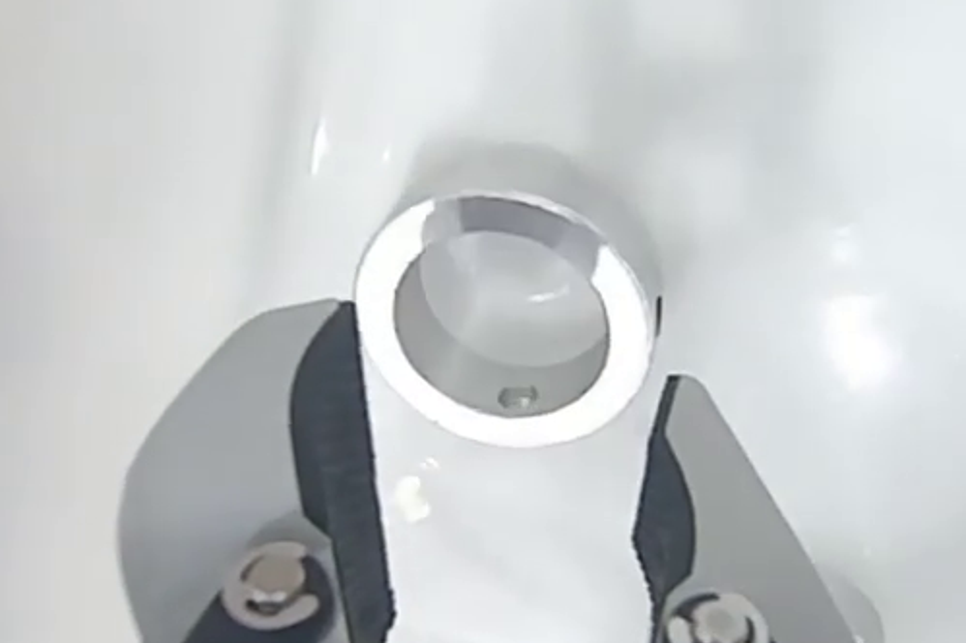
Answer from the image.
> Range to the metal flanged bushing near x=506, y=297? Tell me briefly.
Roughly 16.5 cm.
> The metal flanged bushing near x=506, y=297 width? Tell me briefly.
5.1 cm
